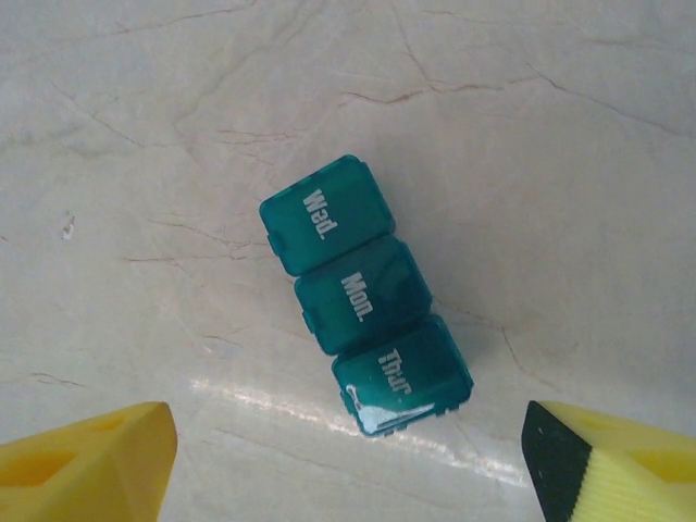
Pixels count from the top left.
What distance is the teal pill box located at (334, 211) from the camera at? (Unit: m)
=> 0.140 m
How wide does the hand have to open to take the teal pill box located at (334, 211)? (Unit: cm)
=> 2.8 cm
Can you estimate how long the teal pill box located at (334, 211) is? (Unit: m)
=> 0.040 m
